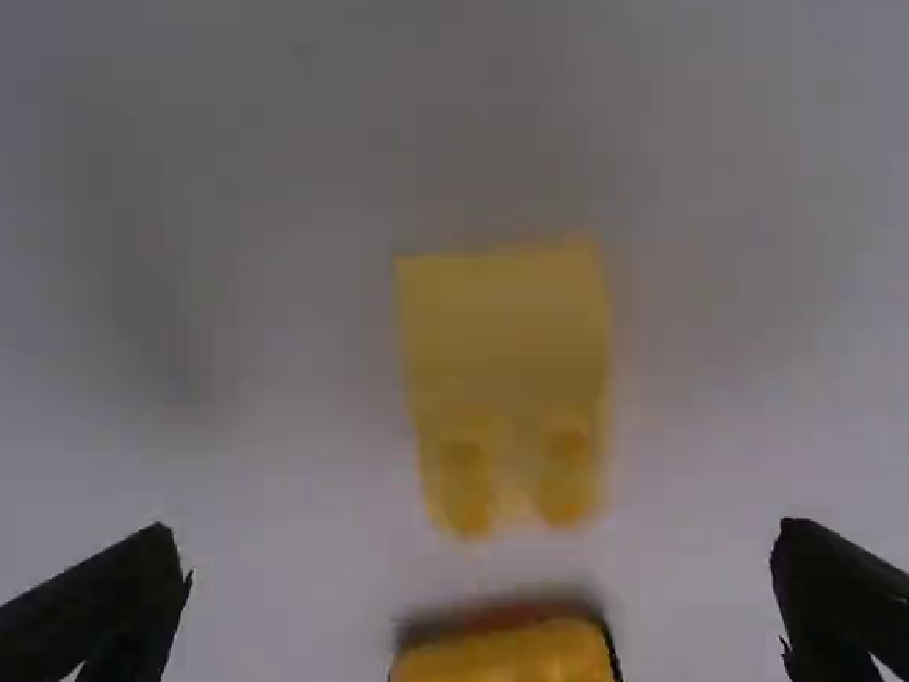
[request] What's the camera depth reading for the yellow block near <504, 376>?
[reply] ~10.4 cm.
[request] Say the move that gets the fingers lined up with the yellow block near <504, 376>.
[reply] 0.4 cm right, then 2.0 cm up.
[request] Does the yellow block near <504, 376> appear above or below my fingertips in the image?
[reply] Above.
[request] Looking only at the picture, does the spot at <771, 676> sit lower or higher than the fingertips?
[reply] Lower.
